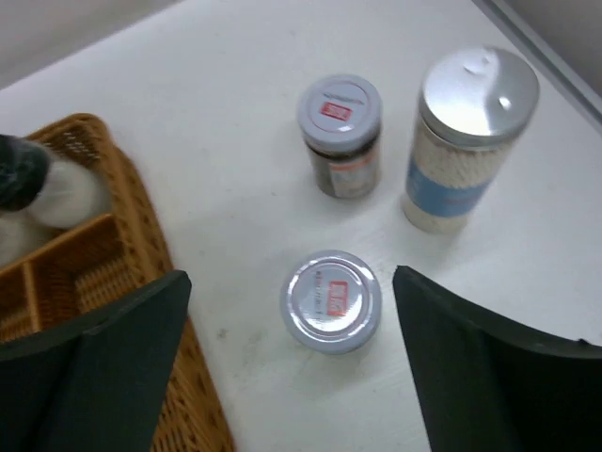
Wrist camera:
Is the silver-lidded spice jar at (480, 94) small enough across to fit a 3 centimetres opening? True or false?
Answer: False
I'd like the distance from the camera to the silver-lidded spice jar at (480, 94). Tell me briefly.
Answer: Somewhere near 18.7 centimetres.
